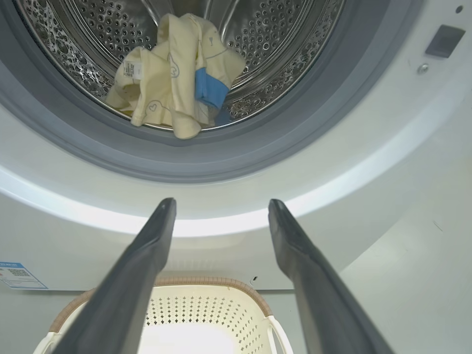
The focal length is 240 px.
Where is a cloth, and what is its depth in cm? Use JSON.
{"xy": [175, 77], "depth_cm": 25.5}
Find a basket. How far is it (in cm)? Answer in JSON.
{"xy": [210, 316], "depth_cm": 40.8}
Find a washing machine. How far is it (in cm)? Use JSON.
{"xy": [380, 80], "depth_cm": 19.5}
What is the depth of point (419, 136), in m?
0.217
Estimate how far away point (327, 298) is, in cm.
6.2
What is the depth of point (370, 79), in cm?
19.1
